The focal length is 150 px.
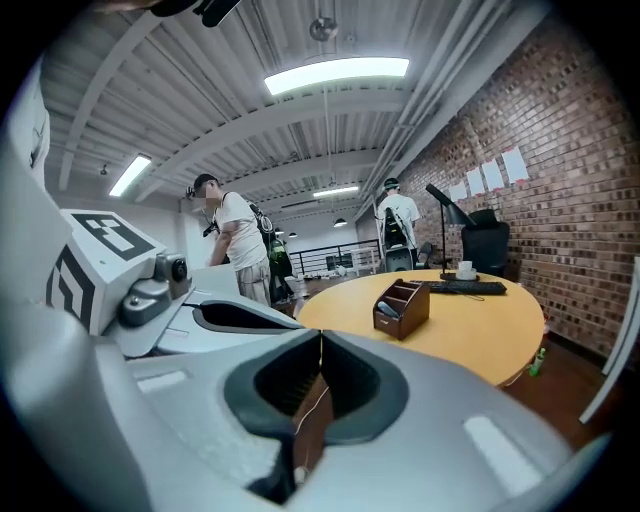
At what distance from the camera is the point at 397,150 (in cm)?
236.8

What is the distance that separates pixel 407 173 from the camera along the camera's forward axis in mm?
2687

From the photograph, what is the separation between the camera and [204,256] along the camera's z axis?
12.730 feet

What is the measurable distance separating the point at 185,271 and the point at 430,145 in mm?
3025

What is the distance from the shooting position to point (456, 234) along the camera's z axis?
5.708 ft

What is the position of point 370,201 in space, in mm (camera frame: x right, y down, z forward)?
(1639, -1772, 4726)

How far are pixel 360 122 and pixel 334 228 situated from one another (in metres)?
3.215

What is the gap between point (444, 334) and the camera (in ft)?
1.013

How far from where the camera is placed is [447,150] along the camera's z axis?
4.798 feet

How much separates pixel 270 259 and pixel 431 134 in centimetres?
288.7

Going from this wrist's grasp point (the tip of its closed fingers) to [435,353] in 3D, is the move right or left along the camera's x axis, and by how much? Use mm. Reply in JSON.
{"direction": "right", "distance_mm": 269}

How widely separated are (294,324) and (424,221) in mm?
3192

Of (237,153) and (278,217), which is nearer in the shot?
(237,153)

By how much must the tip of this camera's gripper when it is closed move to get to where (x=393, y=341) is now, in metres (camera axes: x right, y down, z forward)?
(0.199, 0.177, 0.240)

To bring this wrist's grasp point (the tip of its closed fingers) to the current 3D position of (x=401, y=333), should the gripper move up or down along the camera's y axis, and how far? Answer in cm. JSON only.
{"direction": "down", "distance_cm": 15.4}

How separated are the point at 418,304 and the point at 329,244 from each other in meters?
4.653

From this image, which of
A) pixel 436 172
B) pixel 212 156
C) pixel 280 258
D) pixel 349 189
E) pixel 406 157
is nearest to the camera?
pixel 280 258

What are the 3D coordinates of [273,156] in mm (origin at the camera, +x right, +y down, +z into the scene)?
(-986, -2039, 2731)

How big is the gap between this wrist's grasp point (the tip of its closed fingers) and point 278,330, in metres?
0.027

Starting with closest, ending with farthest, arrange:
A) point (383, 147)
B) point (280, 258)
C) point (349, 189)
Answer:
point (280, 258) < point (383, 147) < point (349, 189)

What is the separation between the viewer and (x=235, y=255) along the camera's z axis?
42.14 inches

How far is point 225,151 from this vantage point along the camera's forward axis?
85.73 inches

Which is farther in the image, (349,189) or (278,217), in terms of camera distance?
(278,217)

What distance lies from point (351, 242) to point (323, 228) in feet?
3.426

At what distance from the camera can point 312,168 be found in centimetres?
306.2

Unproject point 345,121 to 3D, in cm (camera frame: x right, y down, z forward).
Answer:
(40.6, -222.5, 201.8)
